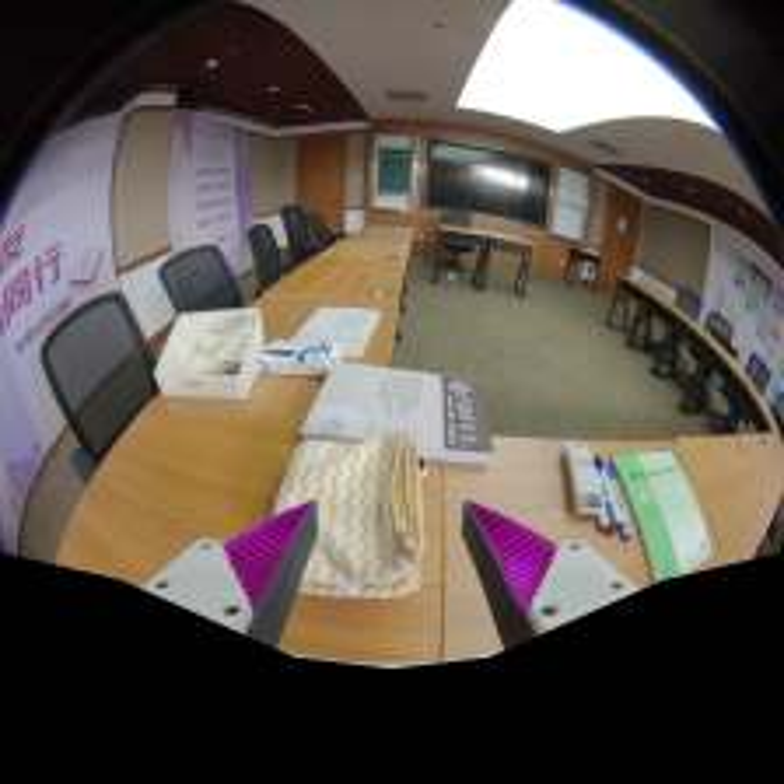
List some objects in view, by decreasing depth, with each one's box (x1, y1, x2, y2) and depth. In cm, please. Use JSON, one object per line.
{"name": "wooden door", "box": [598, 186, 640, 290], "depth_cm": 438.6}
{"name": "black television screen", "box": [427, 140, 550, 228], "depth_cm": 424.9}
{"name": "wooden door", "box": [298, 133, 346, 231], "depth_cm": 418.6}
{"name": "black mesh chair", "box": [441, 210, 476, 273], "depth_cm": 411.4}
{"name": "black mesh chair", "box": [308, 210, 346, 248], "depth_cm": 279.6}
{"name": "purple white banner", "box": [168, 112, 252, 276], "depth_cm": 244.8}
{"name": "black mesh chair", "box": [280, 203, 322, 270], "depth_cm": 222.0}
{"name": "black mesh chair", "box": [248, 224, 284, 298], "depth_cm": 164.0}
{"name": "black mesh chair", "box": [158, 245, 242, 315], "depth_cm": 116.2}
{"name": "thick white book", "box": [294, 308, 382, 357], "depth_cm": 77.2}
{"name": "white box", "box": [154, 308, 266, 399], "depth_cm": 49.4}
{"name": "thick white book", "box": [301, 364, 494, 462], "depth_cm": 48.1}
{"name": "yellow striped cloth", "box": [273, 434, 424, 598], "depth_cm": 30.8}

